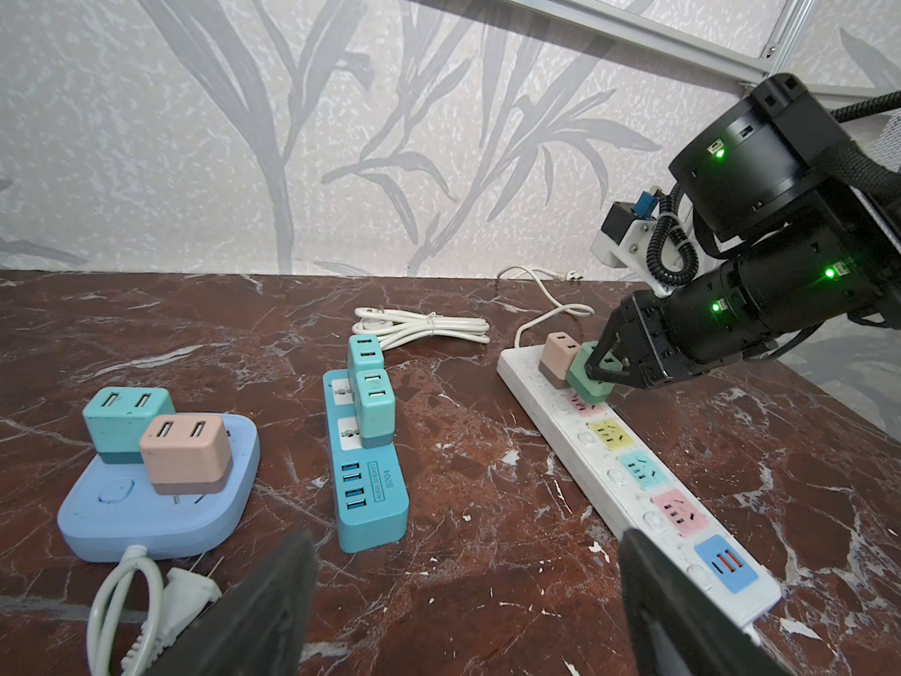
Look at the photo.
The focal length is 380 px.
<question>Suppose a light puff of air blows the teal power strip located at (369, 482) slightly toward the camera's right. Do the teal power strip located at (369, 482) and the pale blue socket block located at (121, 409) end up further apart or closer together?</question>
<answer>Further apart.</answer>
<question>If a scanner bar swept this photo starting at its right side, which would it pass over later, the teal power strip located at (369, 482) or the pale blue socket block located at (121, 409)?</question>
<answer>The pale blue socket block.</answer>
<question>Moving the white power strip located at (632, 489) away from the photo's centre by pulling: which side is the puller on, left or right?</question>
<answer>Right.</answer>
